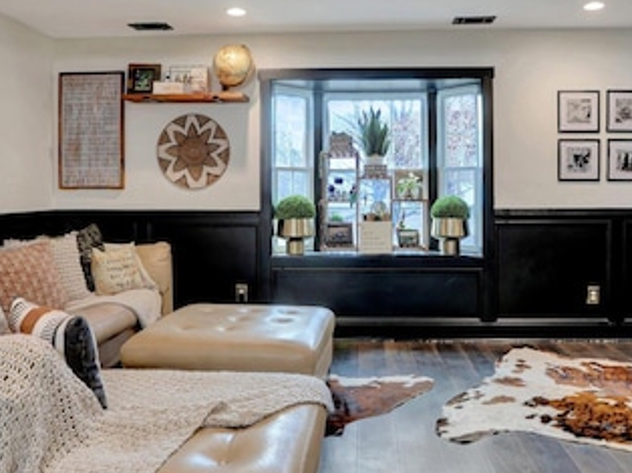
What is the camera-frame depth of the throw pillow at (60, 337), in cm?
183.5
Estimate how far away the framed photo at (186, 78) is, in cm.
501.6
